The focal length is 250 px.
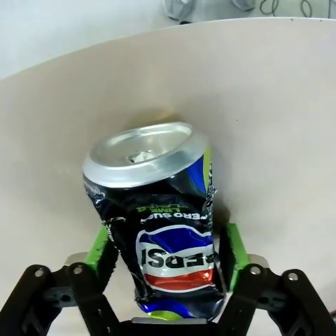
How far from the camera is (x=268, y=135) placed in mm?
129

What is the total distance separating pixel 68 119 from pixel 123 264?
0.338 ft

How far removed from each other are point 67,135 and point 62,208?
0.047m

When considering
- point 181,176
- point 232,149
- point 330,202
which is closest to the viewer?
point 181,176

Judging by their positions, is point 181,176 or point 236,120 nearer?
point 181,176

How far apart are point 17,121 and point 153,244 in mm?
93

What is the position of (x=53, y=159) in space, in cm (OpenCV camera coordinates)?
(-6.1, -0.5, 12.6)

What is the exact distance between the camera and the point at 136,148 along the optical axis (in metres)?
0.108

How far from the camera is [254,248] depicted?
0.542 feet

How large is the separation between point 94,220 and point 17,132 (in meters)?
0.068

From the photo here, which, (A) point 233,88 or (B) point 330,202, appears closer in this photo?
(A) point 233,88

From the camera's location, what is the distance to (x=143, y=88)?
0.114 m

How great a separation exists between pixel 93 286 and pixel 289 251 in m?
0.148

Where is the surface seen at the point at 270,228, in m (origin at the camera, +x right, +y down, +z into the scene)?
(0.069, 0.040, 0.158)

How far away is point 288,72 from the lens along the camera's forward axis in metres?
0.114

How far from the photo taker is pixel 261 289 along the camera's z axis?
90 millimetres

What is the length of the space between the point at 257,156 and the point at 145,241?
0.075m

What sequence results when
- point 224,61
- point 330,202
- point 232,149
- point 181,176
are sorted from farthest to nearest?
point 330,202, point 232,149, point 224,61, point 181,176

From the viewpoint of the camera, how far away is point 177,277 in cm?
11.4

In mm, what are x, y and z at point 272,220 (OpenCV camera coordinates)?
(69, 34, 155)

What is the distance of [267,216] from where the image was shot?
0.153 meters

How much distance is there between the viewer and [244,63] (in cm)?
11.1

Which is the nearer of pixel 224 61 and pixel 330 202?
pixel 224 61
